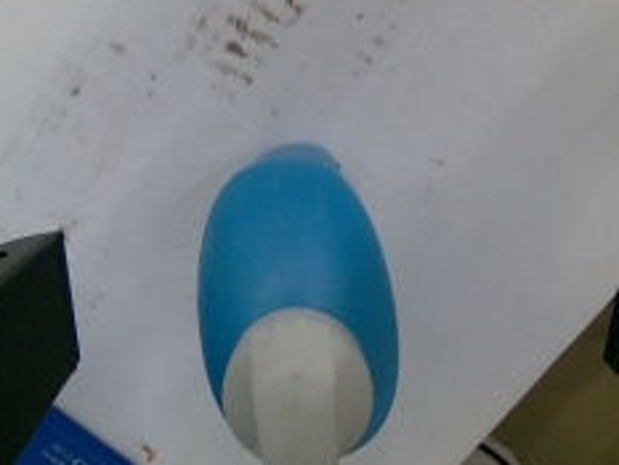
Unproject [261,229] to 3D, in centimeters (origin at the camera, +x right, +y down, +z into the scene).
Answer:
(-1.2, -0.1, 14.4)

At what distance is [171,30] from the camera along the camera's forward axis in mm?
290

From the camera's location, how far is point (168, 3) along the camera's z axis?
288 mm

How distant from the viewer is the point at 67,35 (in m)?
0.291

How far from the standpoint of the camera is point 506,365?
0.319 m

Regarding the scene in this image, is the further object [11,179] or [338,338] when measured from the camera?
[11,179]

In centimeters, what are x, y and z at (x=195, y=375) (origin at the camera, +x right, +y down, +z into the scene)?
(-6.4, 8.1, 32.1)

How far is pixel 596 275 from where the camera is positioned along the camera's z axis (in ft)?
1.016

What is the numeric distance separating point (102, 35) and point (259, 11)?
8.1 centimetres

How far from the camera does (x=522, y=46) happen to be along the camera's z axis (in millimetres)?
290

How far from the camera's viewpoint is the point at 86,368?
1.049ft

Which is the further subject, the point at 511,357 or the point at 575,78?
the point at 511,357

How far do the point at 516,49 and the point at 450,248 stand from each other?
4.13 inches

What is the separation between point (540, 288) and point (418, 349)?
73mm

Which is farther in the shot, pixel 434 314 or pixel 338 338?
pixel 434 314

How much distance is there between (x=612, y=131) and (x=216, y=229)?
23.5 centimetres

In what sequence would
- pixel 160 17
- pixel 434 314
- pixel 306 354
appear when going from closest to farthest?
pixel 306 354
pixel 160 17
pixel 434 314

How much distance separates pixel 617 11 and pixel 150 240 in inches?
10.36

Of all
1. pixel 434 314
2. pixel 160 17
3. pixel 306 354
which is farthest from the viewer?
pixel 434 314

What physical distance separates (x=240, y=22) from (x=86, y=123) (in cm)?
9.5

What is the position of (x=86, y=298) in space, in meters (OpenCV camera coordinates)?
(-0.123, 0.037, 0.314)

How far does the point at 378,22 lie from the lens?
288mm

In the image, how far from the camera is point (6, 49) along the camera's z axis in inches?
11.48
